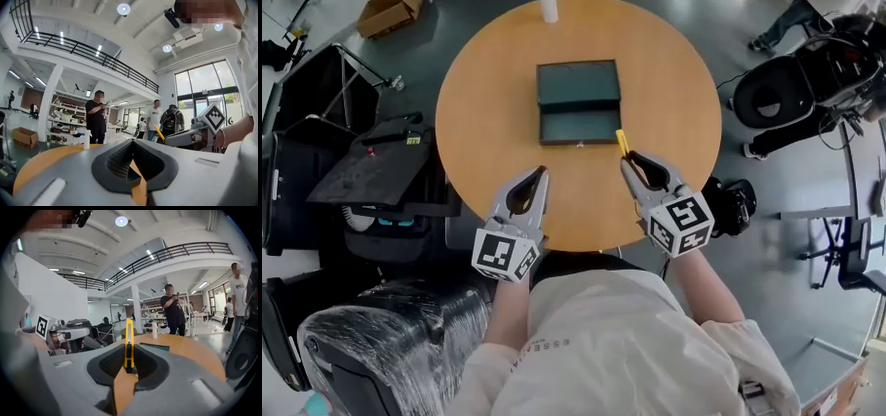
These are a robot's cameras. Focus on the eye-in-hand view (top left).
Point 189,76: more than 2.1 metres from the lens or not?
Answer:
yes
